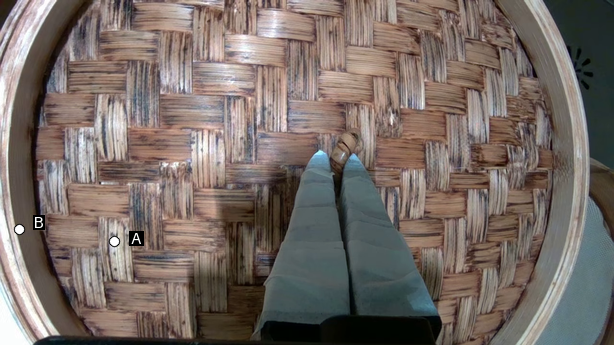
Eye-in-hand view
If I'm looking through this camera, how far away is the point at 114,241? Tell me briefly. Roughly 133 millimetres from the viewpoint.
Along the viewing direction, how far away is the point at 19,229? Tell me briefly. Somewhere near 119 millimetres.
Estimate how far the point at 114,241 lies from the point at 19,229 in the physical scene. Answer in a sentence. That's roughly 32 millimetres.
